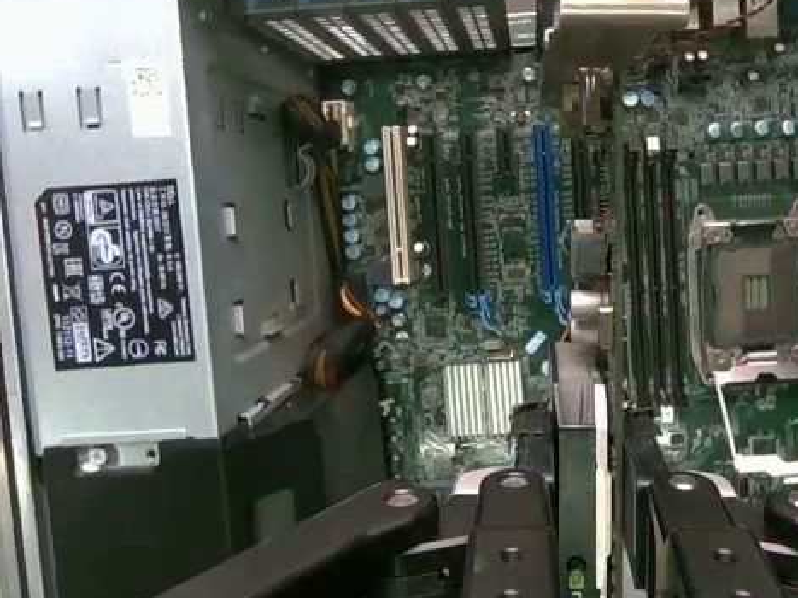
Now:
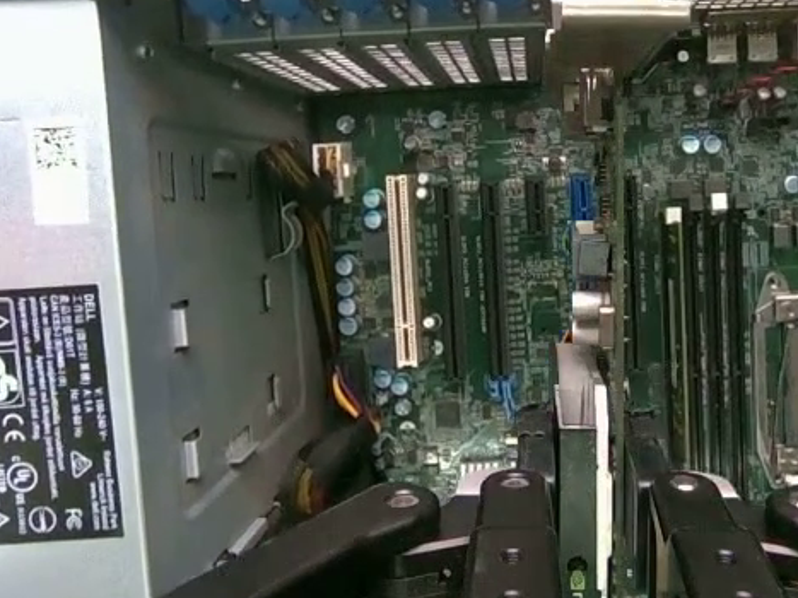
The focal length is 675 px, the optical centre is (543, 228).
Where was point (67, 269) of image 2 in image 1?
[155, 168]
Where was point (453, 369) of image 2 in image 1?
[439, 287]
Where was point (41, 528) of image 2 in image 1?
[138, 355]
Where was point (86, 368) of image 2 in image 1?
[168, 239]
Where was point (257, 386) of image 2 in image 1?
[282, 286]
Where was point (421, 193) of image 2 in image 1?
[411, 142]
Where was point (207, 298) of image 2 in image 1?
[247, 206]
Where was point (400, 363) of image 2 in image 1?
[396, 280]
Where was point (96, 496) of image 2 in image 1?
[176, 331]
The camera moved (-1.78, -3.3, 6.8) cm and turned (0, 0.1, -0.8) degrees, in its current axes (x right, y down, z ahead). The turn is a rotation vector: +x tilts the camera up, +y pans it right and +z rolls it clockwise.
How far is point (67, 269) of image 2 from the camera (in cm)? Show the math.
Same point in image 1: (155, 168)
Lens distortion: small
Without the rotation = (155, 168) rotated by (0, -0.1, 0.8) degrees = (154, 163)
Shift in y = 163 - 269 = -106 px
Pixels from centre = 163 - 228 = -65 px
Depth = (focal length * move down - pixels from centre * move ahead) / shift = (675 * (-3.3) - (-65) * 6.8) / (-106) = (-2227.5 - (-442)) / (-106) = -1785.5 / (-106) = 16.8 cm
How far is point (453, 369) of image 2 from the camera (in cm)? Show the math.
Same point in image 1: (439, 287)
Lens distortion: small
Without the rotation = (439, 287) rotated by (0, -0.1, 0.8) degrees = (437, 286)
Shift in y = 286 - 369 = -83 px
Pixels from centre = 286 - 228 = 58 px
Depth = (focal length * move down - pixels from centre * move ahead) / shift = (675 * (-3.3) - 58 * 6.8) / (-83) = (-2227.5 - 394.4) / (-83) = -2621.9 / (-83) = 31.6 cm
